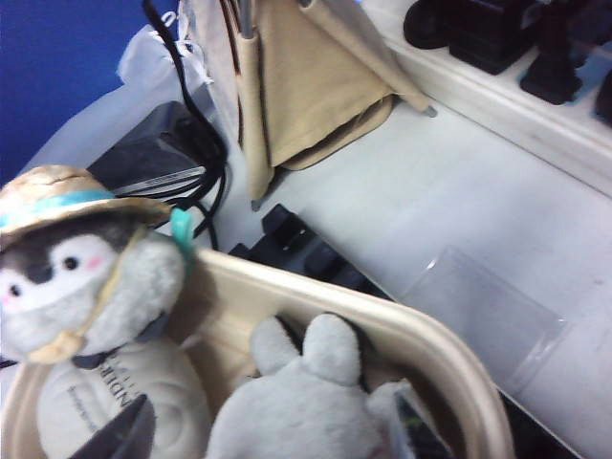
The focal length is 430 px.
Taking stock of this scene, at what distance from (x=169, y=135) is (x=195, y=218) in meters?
0.059

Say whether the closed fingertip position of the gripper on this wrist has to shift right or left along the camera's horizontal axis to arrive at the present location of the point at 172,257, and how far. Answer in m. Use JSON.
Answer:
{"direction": "left", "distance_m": 0.040}

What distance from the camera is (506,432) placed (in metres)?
0.102

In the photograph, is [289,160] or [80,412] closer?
[80,412]

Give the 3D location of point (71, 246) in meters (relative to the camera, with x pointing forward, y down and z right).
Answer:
(0.141, 0.006, -0.078)

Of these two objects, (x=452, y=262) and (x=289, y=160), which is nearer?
(x=452, y=262)

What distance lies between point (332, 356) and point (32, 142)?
33.6 centimetres

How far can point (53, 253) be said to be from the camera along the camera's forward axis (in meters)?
0.140

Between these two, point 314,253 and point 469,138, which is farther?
point 469,138

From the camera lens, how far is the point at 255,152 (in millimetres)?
253

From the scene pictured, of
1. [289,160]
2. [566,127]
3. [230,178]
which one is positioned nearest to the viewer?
[566,127]

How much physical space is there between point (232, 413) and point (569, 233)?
179mm

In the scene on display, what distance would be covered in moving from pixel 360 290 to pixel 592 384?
10.2cm

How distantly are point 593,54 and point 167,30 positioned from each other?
0.238 meters

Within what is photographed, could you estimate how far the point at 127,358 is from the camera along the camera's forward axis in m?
0.164

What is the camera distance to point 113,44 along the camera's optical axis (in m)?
0.348

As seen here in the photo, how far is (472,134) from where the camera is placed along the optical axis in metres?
0.260

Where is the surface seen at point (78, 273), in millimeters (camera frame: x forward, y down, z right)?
(141, 15, -75)

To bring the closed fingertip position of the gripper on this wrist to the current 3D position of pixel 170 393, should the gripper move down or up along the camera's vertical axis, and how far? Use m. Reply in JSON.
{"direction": "down", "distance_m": 0.023}

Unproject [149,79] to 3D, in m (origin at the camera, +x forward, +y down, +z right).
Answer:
(0.306, -0.104, -0.114)

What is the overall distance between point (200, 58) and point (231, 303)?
19.9cm

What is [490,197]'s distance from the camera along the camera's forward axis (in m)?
0.236

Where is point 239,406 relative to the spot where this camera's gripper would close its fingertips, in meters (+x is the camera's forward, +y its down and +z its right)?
(0.028, 0.014, -0.012)

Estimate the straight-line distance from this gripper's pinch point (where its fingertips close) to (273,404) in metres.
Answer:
0.028

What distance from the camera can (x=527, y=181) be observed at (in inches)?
9.18

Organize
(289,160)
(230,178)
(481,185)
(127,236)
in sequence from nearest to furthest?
(127,236), (481,185), (289,160), (230,178)

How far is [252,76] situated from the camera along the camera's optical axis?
0.212m
